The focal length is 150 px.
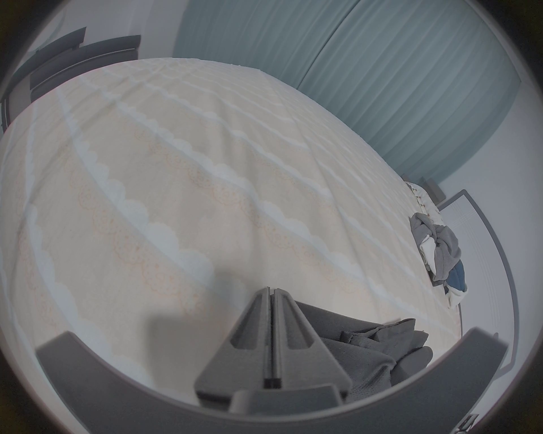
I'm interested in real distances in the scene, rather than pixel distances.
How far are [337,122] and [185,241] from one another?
35.72 inches

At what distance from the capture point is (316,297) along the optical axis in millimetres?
105

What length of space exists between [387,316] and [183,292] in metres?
0.213

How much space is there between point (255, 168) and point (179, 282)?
0.409 feet

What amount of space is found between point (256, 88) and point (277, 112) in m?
0.192

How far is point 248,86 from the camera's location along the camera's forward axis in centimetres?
33.9

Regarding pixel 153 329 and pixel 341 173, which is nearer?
pixel 153 329

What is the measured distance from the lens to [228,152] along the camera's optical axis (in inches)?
5.77

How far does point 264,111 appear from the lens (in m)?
0.257

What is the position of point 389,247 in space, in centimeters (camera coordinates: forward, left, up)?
(20.8, -20.4, -5.2)

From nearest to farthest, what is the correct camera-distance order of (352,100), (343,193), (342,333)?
(342,333), (343,193), (352,100)

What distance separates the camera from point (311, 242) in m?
0.132

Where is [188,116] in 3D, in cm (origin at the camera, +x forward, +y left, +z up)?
(15.2, 10.7, 13.1)

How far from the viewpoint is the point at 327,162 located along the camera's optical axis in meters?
0.250

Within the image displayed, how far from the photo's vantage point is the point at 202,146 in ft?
0.444

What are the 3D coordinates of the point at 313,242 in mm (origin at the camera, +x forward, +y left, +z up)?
(133, -40, -24)

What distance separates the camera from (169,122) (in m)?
0.133

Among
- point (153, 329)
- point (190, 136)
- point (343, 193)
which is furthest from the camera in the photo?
point (343, 193)

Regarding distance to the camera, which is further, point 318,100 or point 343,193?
point 318,100

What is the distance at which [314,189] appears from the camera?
0.583 feet

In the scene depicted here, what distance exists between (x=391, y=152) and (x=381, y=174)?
39.60 inches

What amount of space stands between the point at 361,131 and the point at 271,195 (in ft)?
4.716
